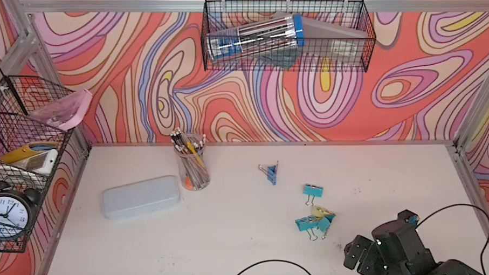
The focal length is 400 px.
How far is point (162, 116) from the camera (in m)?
1.185
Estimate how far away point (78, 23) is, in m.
0.960
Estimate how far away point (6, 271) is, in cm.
89.0
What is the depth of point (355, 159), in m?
1.183
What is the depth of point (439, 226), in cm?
72.7
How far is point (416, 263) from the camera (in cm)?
61.2
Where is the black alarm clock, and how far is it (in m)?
(5, 214), 0.690 m
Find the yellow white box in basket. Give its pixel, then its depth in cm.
(40, 157), 75.9 cm
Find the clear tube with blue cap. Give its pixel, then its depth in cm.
(284, 33), 79.4 cm
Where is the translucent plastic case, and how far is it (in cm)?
(141, 197), 108.6 cm
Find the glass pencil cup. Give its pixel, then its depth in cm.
(194, 165), 105.4 cm
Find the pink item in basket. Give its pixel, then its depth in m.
(65, 112), 0.785 m
